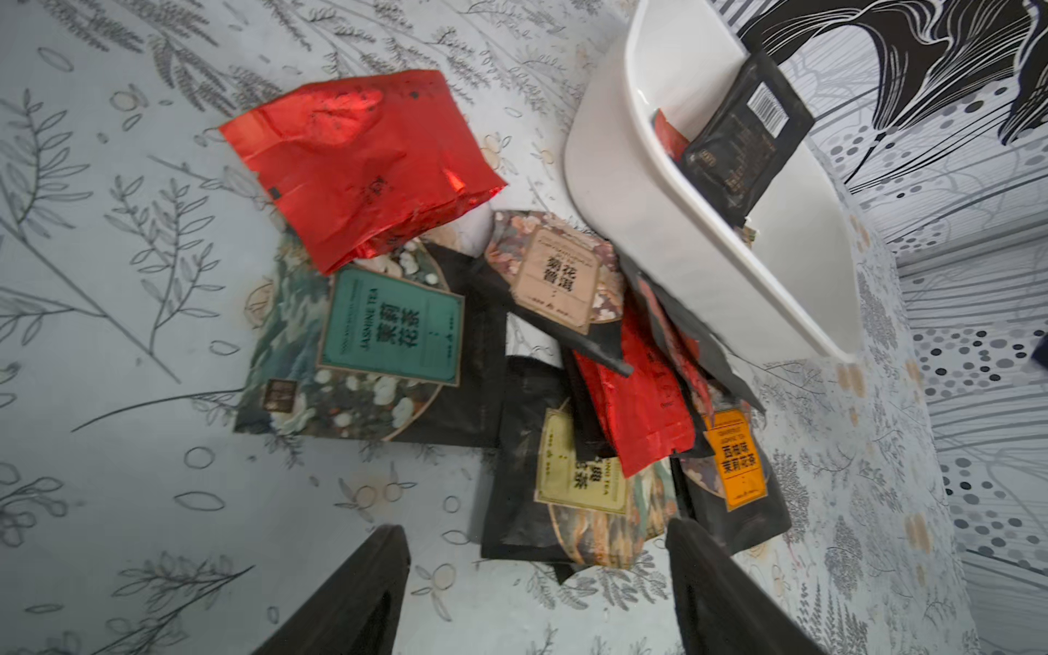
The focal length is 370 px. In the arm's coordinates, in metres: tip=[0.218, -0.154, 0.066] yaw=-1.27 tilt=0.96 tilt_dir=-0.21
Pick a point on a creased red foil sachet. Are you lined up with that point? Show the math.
Creased red foil sachet: at (363, 165)
Going straight down, the gripper lands at: (445, 515)
Gap right in the image ≈ -0.048 m
Gap up in the image ≈ 0.112 m
Image right, in the arm's axes = (cos(yaw), sin(yaw)) = (cos(-1.27), sin(-1.27)) = (0.296, -0.955)
Image up, in the arm's axes = (-sin(yaw), cos(yaw)) = (0.955, 0.296)
Move = gap right · image right + gap up · image up = -0.048 · (0.296, -0.955) + 0.112 · (0.955, 0.296) = (0.093, 0.079) m
Target = tip + move = (0.218, -0.154) + (0.093, 0.079) = (0.311, -0.075) m
Length of the move = √(0.093² + 0.079²) = 0.122 m
Lined up (within 0.02 m)? 0.122 ≥ 0.02, so no
